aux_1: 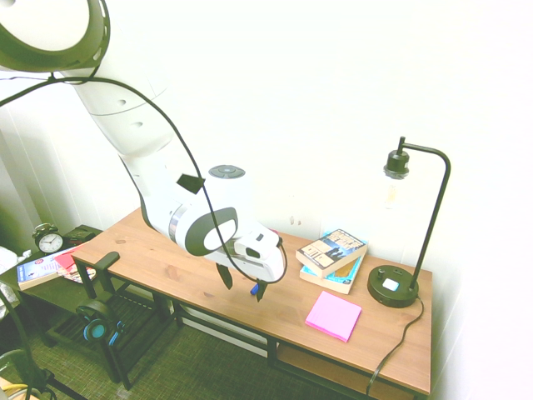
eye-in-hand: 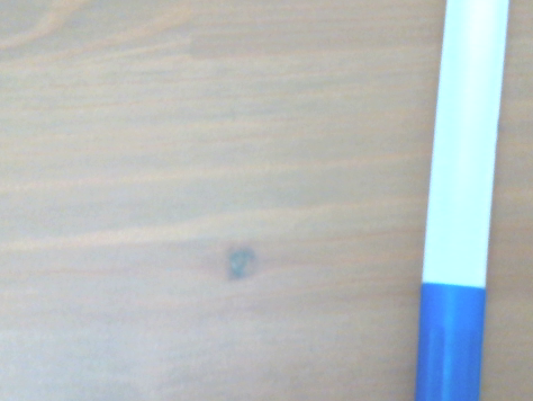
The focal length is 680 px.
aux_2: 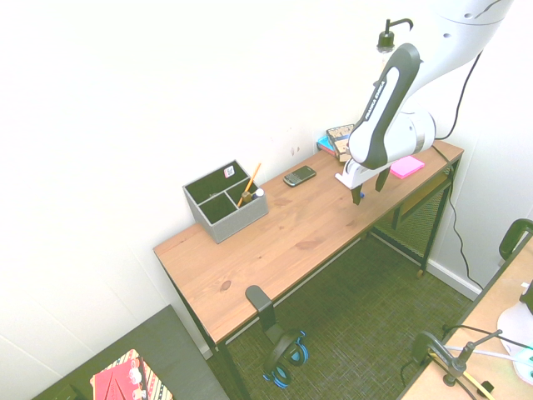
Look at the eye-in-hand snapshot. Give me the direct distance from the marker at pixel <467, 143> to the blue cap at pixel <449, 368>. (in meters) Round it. 0.05
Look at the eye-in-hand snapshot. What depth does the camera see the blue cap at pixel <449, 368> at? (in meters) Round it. 0.16
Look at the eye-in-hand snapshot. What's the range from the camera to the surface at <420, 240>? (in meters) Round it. 0.17
